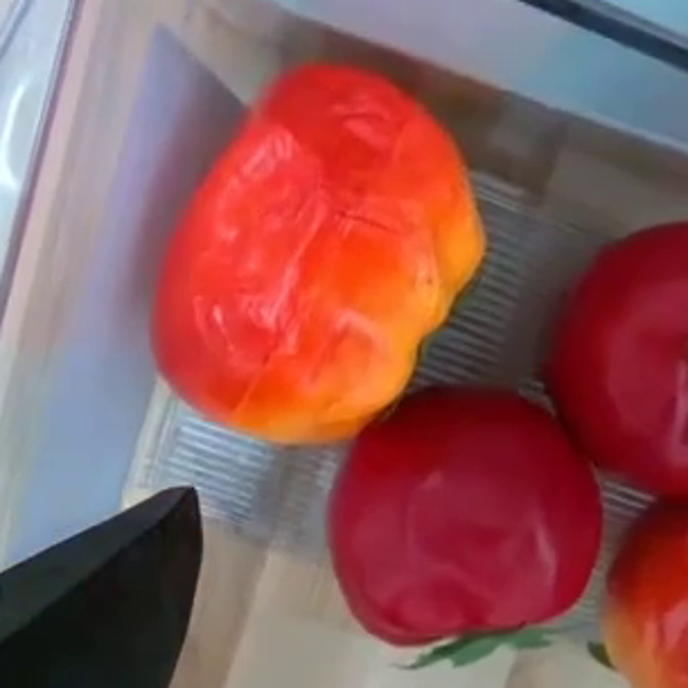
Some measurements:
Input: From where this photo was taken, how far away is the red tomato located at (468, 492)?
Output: Maybe 15.5 centimeters.
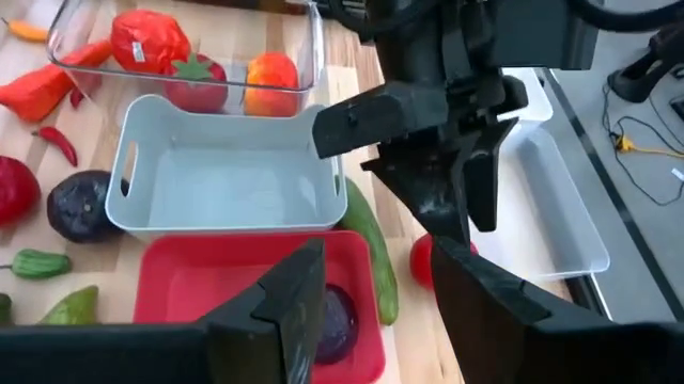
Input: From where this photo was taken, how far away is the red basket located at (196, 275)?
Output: Maybe 33.2 centimeters.
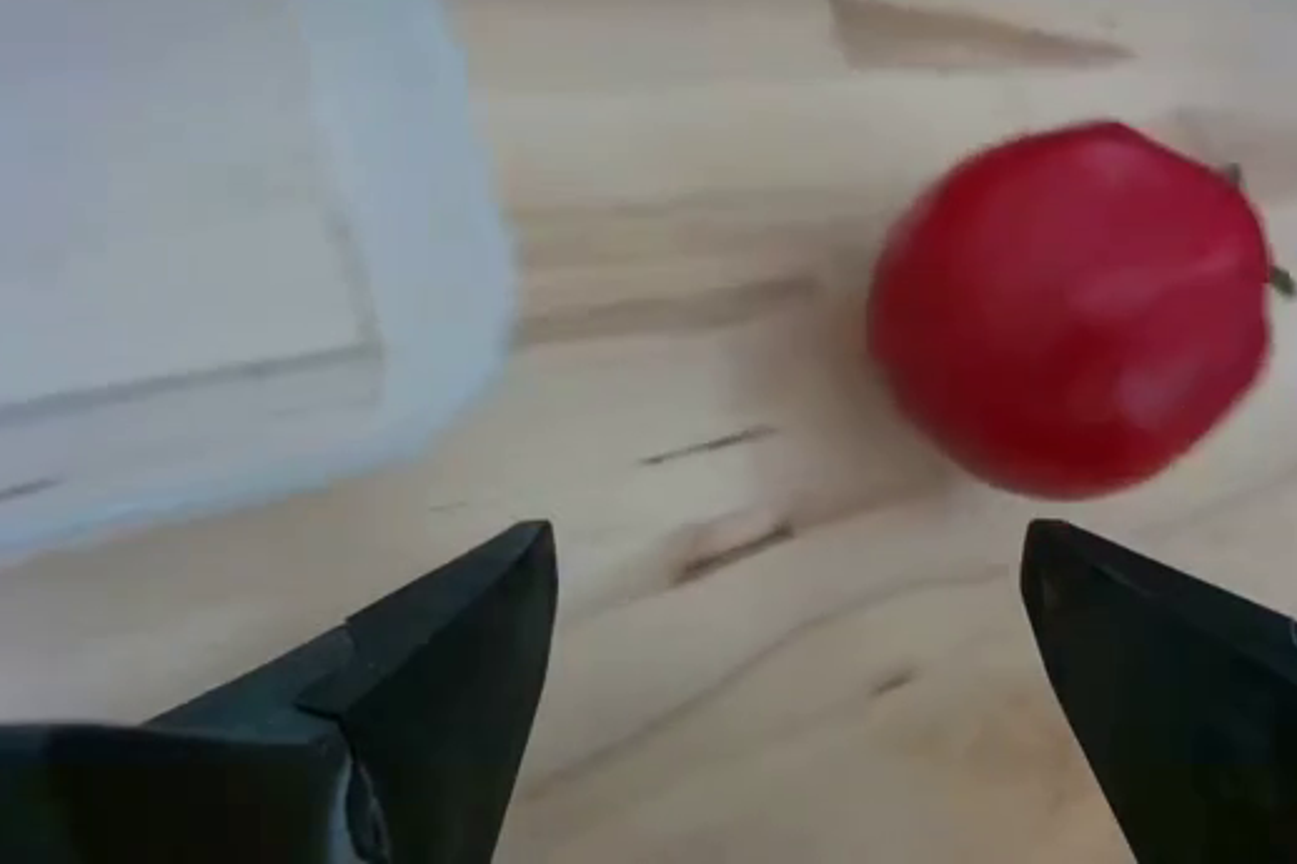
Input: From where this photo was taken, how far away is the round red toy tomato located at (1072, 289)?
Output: Maybe 12.8 centimeters.
